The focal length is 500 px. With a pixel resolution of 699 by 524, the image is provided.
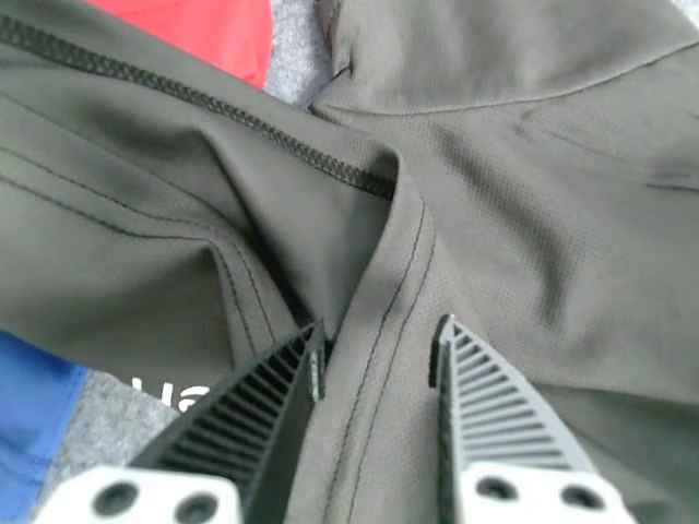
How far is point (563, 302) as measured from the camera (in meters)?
0.173

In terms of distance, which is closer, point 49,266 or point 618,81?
point 49,266

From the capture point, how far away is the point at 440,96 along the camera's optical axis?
0.186m

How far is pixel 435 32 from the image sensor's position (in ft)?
0.619

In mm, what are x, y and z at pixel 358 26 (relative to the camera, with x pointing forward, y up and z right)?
(183, 84, 6)

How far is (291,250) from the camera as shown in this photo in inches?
6.16

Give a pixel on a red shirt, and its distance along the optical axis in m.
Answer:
(197, 33), 0.164 m

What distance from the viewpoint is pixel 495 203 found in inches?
7.02

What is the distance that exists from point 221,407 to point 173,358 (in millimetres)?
70

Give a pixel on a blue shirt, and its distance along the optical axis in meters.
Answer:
(27,415), 0.145 meters

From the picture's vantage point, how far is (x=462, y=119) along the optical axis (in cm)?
18.3

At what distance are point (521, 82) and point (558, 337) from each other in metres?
0.094

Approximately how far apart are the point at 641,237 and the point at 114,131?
185 millimetres

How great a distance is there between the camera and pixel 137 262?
0.147 metres

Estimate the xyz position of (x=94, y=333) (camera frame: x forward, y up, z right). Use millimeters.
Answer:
(153, -24, -76)

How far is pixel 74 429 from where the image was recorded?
0.153 m

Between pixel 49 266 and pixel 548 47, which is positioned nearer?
pixel 49 266

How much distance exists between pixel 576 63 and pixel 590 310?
9.4 centimetres
